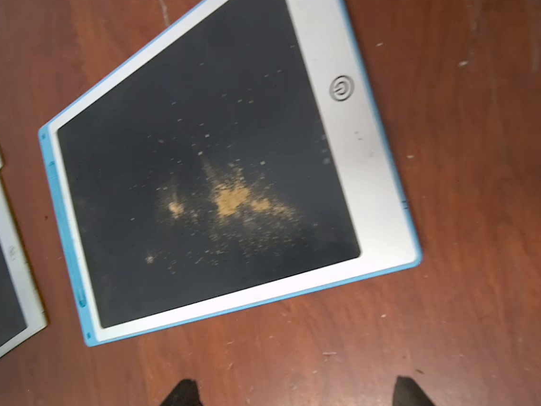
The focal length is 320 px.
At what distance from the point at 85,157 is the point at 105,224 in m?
0.056

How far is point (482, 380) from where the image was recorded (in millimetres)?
144

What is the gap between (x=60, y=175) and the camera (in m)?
0.299

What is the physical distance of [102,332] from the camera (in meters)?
0.278

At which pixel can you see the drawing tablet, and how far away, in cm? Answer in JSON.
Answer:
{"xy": [203, 158], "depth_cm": 22.4}

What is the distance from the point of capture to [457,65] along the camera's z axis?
14.9 centimetres

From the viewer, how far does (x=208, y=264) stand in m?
0.224

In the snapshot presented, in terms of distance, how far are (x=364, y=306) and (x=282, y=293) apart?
5.1 centimetres

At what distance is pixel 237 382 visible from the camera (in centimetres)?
21.5

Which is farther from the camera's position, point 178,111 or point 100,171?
point 100,171

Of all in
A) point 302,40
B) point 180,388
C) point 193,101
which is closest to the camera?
point 180,388

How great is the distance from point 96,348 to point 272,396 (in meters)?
0.171

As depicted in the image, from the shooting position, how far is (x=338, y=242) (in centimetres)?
17.9

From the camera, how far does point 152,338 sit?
25.2cm

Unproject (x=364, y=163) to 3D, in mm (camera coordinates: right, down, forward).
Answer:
(52, -20, 171)

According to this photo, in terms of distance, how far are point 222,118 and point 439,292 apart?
161mm

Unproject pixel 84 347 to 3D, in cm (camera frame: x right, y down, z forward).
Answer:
(-16.1, 11.9, 29.3)

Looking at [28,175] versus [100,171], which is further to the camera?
[28,175]
